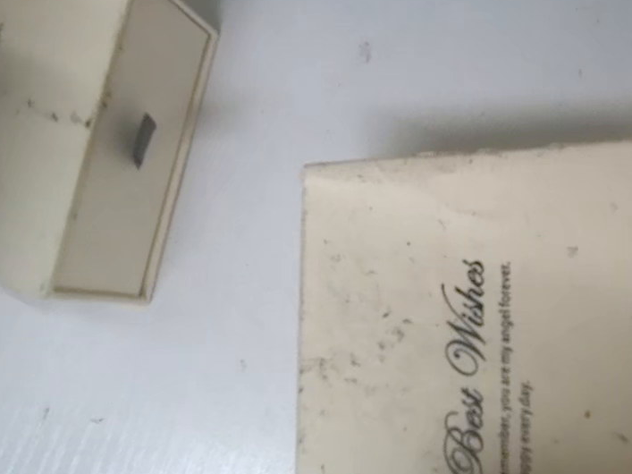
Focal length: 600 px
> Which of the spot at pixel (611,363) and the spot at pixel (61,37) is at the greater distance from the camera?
the spot at pixel (61,37)
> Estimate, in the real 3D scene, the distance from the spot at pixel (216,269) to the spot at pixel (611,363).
10.5 centimetres
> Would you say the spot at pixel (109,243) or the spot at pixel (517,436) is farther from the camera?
the spot at pixel (109,243)
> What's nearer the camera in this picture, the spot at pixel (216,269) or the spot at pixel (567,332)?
the spot at pixel (567,332)
